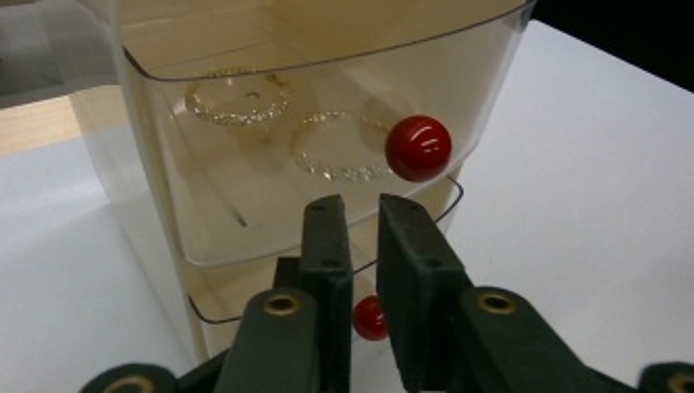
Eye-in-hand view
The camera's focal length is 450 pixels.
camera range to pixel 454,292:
3 inches.
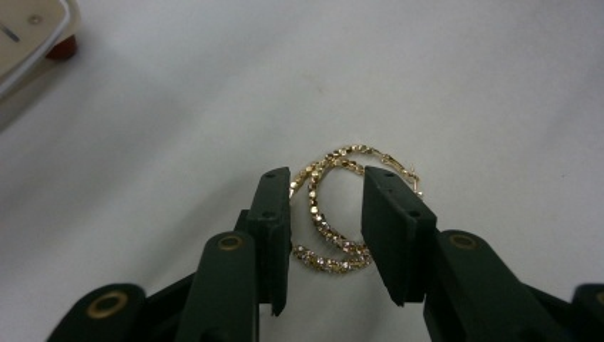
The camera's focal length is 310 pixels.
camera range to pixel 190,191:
5 inches.
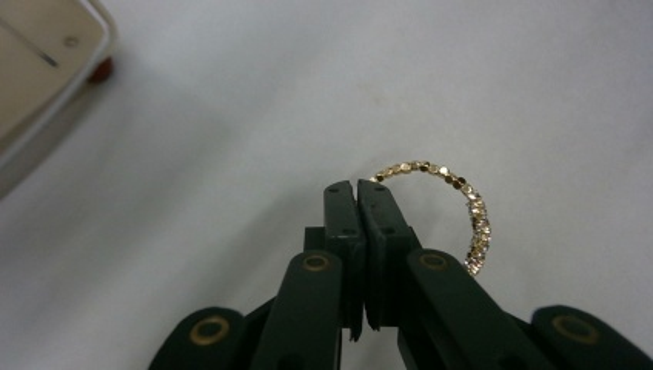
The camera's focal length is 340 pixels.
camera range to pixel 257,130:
5 inches.
